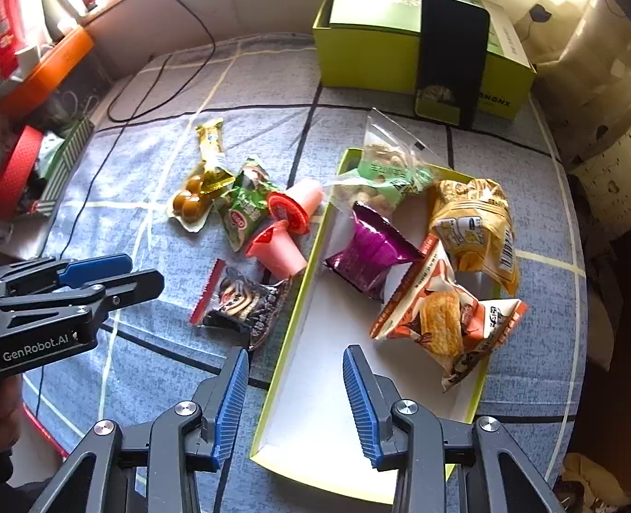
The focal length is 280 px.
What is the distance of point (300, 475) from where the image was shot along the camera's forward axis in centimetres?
16.9

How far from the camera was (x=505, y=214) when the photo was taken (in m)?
0.174

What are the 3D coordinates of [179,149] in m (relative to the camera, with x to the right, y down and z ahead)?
(-0.177, -0.146, 0.326)

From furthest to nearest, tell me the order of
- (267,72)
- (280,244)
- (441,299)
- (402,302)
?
(267,72) > (280,244) > (402,302) > (441,299)

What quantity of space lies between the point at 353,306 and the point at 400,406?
15.7 centimetres

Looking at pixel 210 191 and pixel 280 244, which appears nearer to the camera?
pixel 280 244

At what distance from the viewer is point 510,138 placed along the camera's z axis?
11.01 inches

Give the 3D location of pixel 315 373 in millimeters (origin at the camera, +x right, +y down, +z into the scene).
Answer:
(1, 95, 217)

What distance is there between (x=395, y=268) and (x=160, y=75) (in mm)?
549

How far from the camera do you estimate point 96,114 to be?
17.37 inches

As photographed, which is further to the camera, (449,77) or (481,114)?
(481,114)

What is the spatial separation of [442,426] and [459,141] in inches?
12.27

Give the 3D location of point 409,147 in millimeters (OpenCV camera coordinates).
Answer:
(81, -94, 222)

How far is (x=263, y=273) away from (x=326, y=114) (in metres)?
0.204

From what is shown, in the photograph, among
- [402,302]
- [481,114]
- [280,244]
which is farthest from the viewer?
[481,114]

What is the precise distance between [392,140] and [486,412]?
0.801 ft

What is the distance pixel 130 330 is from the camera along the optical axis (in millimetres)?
250

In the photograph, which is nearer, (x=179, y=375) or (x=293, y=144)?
(x=179, y=375)

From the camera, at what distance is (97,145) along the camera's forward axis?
369mm

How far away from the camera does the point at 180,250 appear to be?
27.4 cm

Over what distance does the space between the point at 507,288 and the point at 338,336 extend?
5.51 inches

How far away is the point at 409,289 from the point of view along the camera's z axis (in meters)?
0.199

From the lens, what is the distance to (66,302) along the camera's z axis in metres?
0.095
